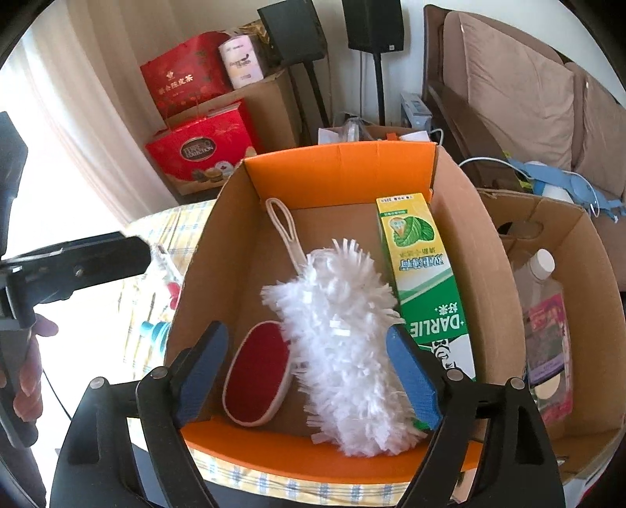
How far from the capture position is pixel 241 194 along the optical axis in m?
0.272

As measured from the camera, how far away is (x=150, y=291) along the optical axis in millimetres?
307

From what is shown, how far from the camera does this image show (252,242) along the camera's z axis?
29.3 cm

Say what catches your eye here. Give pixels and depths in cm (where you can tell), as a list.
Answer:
- white cap (542, 263)
- cream loop handle (294, 246): 26.1 cm

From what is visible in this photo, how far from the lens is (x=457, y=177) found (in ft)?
0.644

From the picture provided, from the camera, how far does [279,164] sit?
26.5cm

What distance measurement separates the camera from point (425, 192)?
0.890 ft

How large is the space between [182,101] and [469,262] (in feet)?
2.440

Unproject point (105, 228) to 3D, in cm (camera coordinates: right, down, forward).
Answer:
(-44.5, -6.7, 39.4)

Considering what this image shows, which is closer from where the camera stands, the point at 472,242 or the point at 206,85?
the point at 472,242

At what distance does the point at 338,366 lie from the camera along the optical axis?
150 millimetres

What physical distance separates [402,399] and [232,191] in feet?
0.832

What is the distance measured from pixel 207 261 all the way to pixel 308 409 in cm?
15.7

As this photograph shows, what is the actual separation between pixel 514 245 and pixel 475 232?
17.4 centimetres

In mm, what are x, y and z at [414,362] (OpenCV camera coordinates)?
(39, 38, 77)

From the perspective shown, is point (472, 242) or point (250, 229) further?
point (250, 229)

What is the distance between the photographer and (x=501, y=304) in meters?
0.134

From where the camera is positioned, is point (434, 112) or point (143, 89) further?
point (434, 112)
